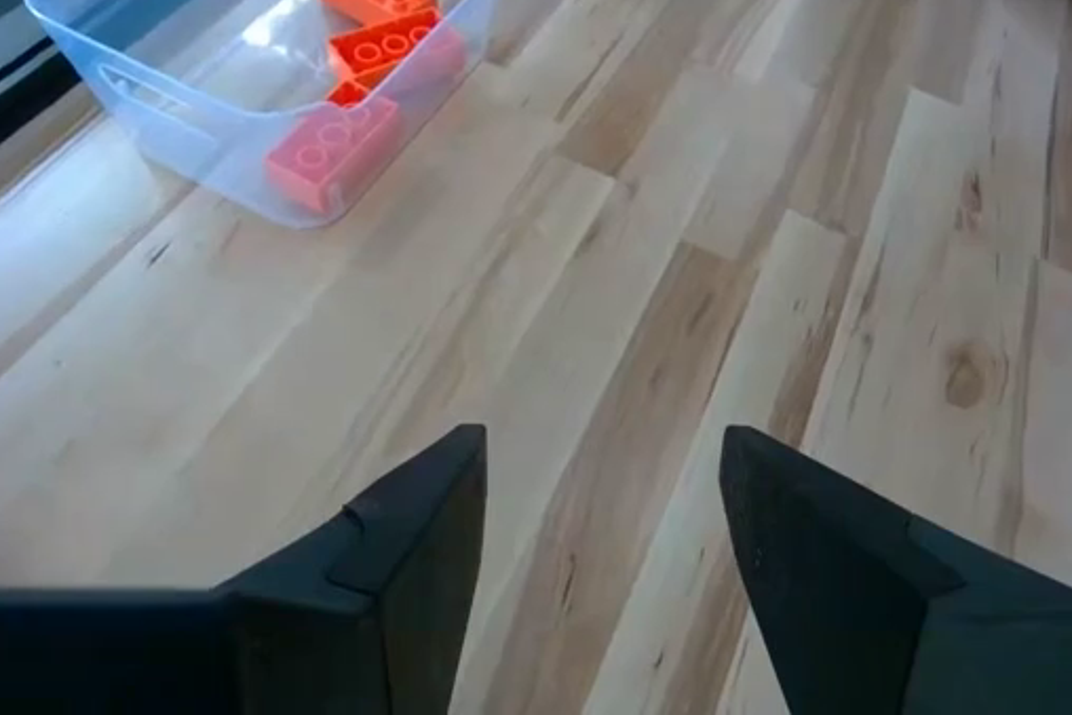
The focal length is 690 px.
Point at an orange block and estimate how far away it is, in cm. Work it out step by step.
Position in the image: (334, 152)
Endpoints: (291, 197), (387, 102)
Apparent span = √((387 − 291)² + (197 − 102)²) = 135 px
Physical span ≈ 6.0 cm
Distance = focal length × physical span / apparent span = 690 × 6.0 / 135 = 30.7 cm
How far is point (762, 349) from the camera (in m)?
0.317
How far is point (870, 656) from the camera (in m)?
0.067
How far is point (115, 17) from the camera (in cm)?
34.4
